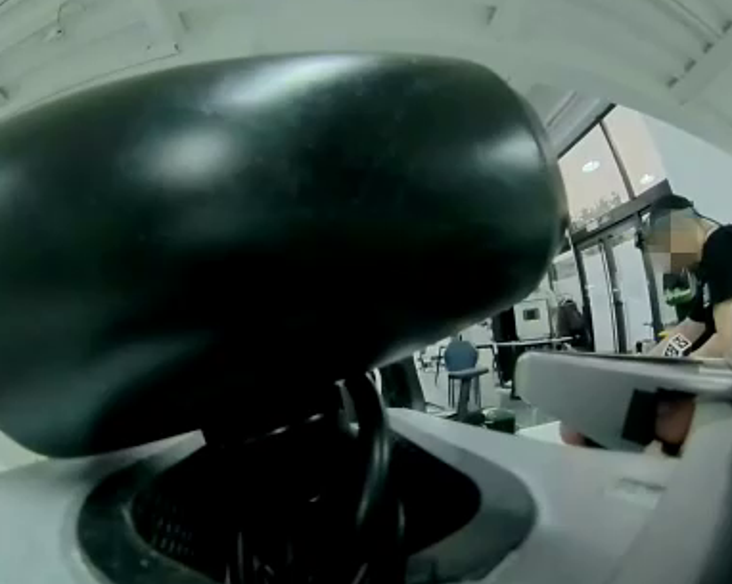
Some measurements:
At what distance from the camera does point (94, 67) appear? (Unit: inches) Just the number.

38.1

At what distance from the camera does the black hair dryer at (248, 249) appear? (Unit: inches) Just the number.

2.0

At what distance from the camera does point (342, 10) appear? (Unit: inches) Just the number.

46.7

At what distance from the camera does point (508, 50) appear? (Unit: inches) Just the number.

56.3

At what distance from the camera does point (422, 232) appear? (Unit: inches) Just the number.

2.6

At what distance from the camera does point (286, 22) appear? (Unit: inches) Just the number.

45.7

